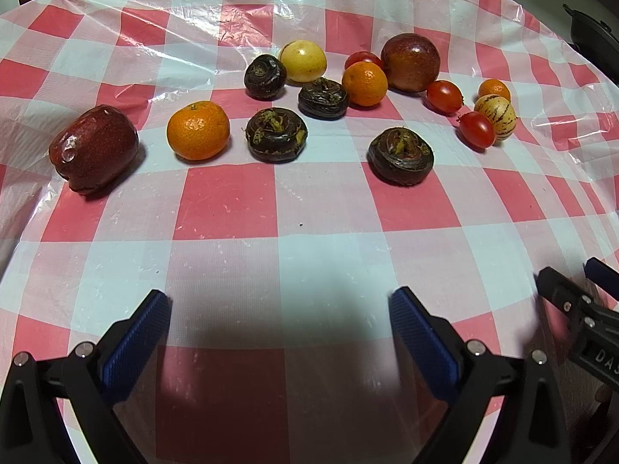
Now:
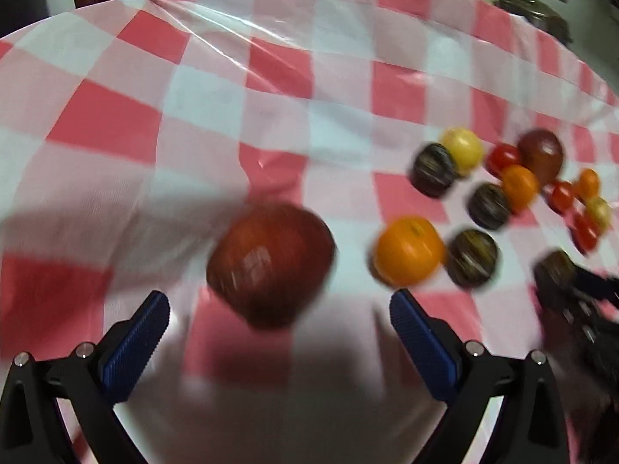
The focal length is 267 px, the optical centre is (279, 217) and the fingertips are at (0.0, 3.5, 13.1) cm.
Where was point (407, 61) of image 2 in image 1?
out of view
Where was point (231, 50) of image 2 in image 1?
[110, 20]
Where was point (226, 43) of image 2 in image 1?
[107, 16]
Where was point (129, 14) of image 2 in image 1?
[40, 9]
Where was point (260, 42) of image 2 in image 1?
[129, 10]
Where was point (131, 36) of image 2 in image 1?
[38, 25]
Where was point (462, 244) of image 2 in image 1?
[255, 121]
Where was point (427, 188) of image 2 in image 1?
[257, 93]
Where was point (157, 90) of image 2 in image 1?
[49, 58]
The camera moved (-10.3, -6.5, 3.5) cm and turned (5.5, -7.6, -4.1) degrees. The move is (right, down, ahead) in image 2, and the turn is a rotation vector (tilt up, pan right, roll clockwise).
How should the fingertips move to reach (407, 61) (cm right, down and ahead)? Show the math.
Match in image 1: out of view, so can't triangulate
Estimated depth ≈ 20.2 cm
Right of the camera ≈ 12.3 cm
Down from the camera ≈ -14.9 cm
Offset = (right, down, depth) − fingertips = (12.3, -14.9, 20.2) − (0.0, 3.5, 13.1) = (12.3, -18.4, 7.1) cm
Would the fingertips close on that exact spot? no
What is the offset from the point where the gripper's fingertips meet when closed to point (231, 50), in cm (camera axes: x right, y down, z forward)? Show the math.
Match in image 1: (110, 20)
Lens distortion: too large to triangulate
Estimated depth ≈ 19.5 cm
Right of the camera ≈ -4.1 cm
Down from the camera ≈ -14.5 cm
Offset = (right, down, depth) − fingertips = (-4.1, -14.5, 19.5) − (0.0, 3.5, 13.1) = (-4.1, -18.0, 6.4) cm
Would the fingertips close on that exact spot? no
